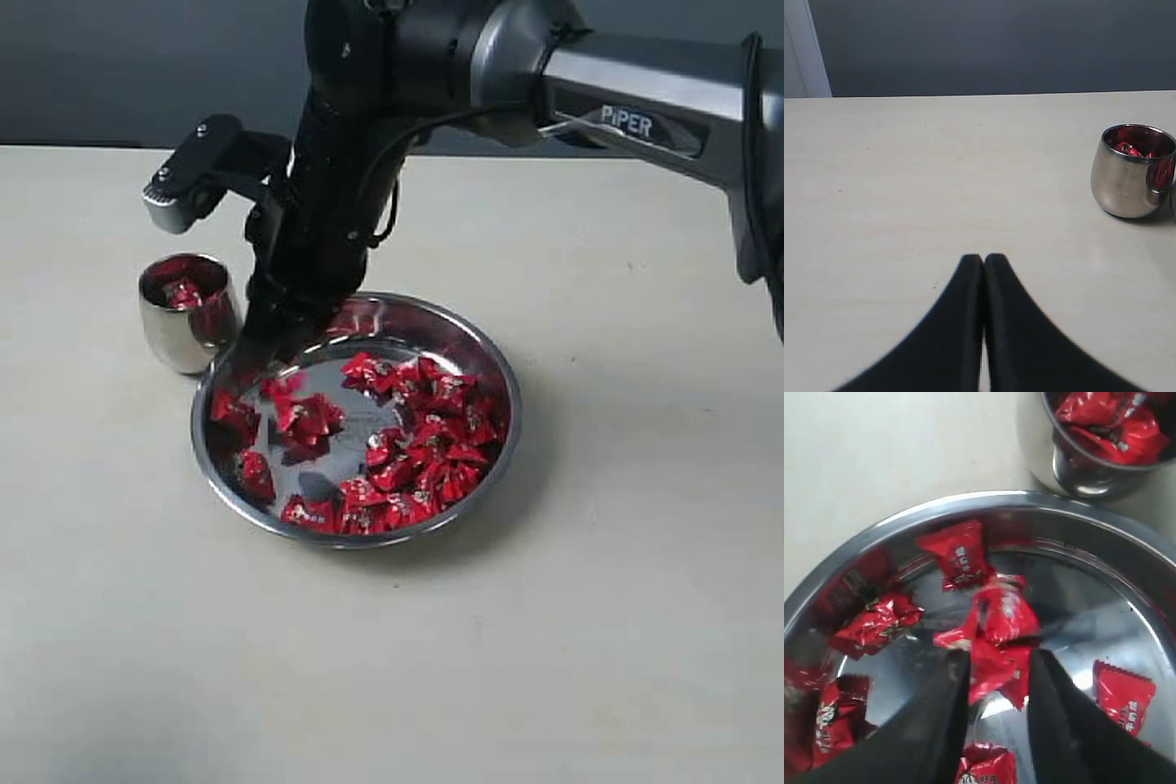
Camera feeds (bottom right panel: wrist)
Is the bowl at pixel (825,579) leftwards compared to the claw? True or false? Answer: True
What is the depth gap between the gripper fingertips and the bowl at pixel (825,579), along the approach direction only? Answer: Close to 5.5 centimeters.
